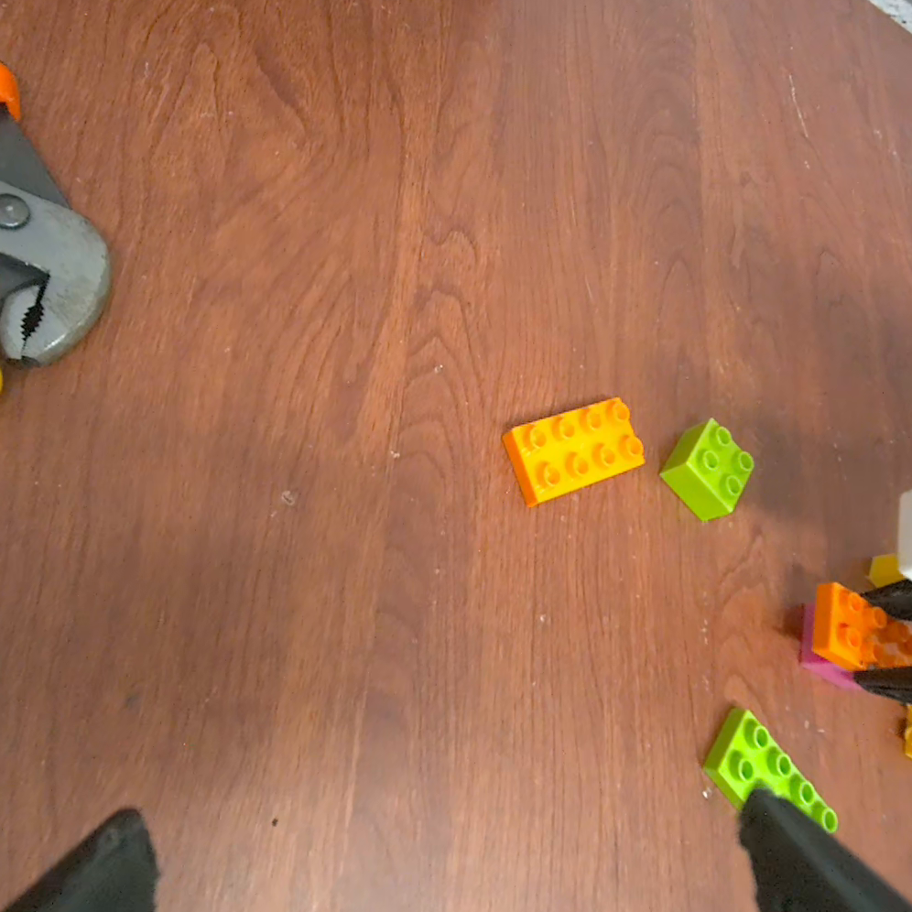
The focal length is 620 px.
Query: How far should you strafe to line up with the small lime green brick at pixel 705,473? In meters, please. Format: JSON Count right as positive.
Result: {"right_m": 0.117}
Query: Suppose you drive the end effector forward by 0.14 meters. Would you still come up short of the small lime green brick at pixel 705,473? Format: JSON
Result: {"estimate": true}
